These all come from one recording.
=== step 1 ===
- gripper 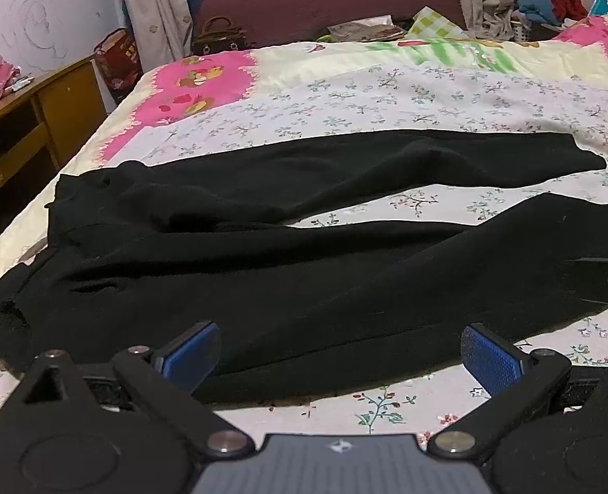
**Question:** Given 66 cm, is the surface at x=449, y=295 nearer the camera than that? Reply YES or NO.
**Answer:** YES

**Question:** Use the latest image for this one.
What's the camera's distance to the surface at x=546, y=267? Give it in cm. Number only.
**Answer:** 29.8

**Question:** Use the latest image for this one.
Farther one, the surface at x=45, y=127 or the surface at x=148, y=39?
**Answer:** surface at x=148, y=39

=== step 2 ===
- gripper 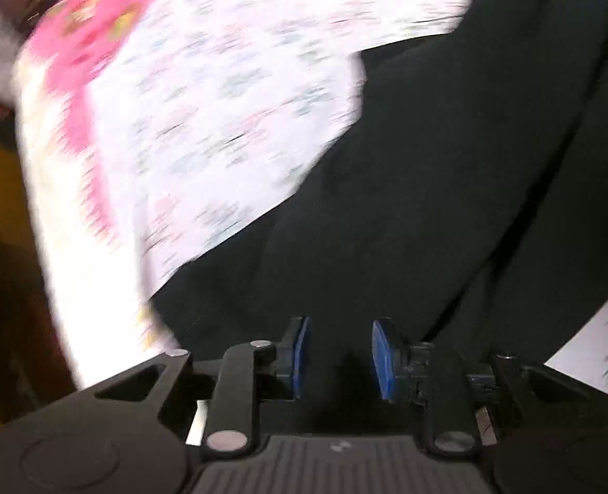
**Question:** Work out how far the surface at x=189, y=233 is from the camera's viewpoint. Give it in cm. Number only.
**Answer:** 32.1

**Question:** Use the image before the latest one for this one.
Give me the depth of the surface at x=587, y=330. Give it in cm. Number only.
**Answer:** 25.5

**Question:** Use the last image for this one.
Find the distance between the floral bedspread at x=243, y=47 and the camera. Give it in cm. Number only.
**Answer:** 36.2

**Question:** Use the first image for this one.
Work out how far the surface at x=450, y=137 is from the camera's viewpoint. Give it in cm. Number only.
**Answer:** 51.8

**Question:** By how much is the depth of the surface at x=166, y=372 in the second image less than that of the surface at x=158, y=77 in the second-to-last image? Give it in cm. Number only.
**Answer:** 92.3

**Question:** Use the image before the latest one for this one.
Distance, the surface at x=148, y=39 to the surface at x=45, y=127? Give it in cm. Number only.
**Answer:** 120.9

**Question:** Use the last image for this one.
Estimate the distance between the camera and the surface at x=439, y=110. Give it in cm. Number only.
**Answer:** 22.1

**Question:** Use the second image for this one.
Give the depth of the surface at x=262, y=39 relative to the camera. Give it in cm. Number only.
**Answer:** 35.4

